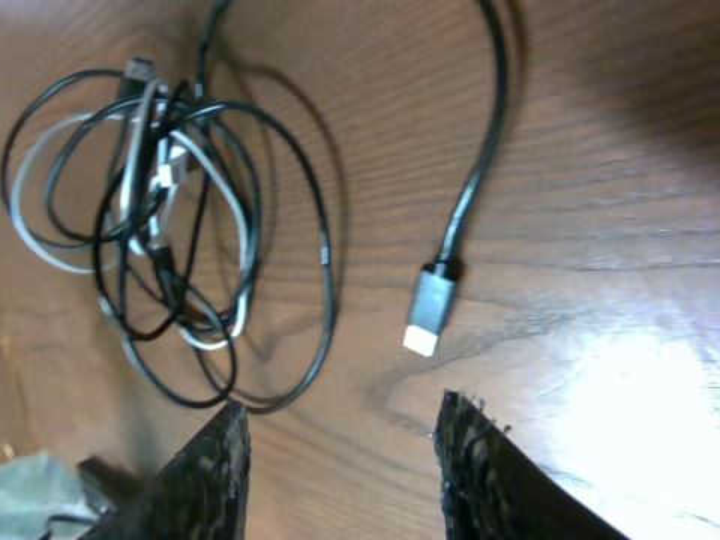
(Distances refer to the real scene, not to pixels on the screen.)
> Calculate the distance from point (x=414, y=68) to point (x=189, y=291). A rough figure will do. Tell me briefly.
Roughly 22 cm.
> Does point (x=98, y=198) fall at a range of less than 20 cm from the camera? Reply YES or NO.
NO
> Can you estimate how far point (x=98, y=198) is from point (x=18, y=371)? A rough figure will do. Tell me briefly.
Roughly 63 cm.
> Okay, how far behind point (x=576, y=90) does point (x=225, y=173) sit? A rough figure will do. Tell me briefly.
13 cm behind.
> Figure out the depth difference between point (x=189, y=291) and the closer point (x=414, y=68)
A rough figure will do. Answer in a sentence.
Point (x=189, y=291) is farther by 14 cm.
> How far is point (x=225, y=173) located from point (x=576, y=90)? A rough figure will do. Tell me briefly.
Roughly 19 cm.
> Give the depth of point (x=450, y=194) relative to the camera. A rough figure will do. Answer in a sentence.
The camera is 18 cm from point (x=450, y=194).
> From this vantage point, how far off is point (x=18, y=371)? A rough figure will do. Tell me briefly.
85 cm or so.
